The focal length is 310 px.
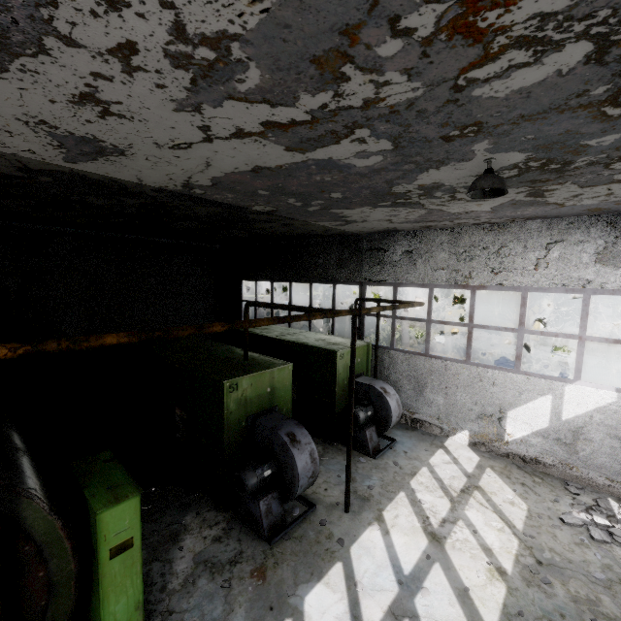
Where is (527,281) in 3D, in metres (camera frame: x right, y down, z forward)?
(6.02, -0.79, 8.62)

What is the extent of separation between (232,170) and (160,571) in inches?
276

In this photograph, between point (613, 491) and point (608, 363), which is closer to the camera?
point (613, 491)

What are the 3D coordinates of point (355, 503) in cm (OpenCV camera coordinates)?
(105, 449, 723)

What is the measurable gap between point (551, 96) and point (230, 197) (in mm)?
5666

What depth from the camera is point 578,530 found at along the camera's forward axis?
260 inches

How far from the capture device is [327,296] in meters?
25.8

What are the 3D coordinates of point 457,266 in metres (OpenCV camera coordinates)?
(4.64, -1.39, 9.80)

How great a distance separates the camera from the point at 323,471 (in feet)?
27.6

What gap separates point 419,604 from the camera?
5.01 m

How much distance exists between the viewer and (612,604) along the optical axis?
16.6 feet

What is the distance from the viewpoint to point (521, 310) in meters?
8.78

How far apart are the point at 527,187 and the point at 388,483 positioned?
731cm

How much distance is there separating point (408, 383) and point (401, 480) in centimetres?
371

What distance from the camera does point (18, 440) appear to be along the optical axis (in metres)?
4.20

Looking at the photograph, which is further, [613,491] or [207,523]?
[613,491]

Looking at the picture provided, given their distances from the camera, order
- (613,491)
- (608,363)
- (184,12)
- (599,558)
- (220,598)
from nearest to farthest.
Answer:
(184,12)
(220,598)
(599,558)
(613,491)
(608,363)

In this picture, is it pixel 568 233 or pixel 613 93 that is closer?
pixel 613 93

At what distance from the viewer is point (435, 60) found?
8.04 ft

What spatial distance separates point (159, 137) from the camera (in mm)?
3943

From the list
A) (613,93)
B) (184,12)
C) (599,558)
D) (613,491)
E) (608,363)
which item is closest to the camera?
(184,12)

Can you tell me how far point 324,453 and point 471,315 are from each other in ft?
20.2

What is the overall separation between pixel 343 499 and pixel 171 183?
25.7 feet
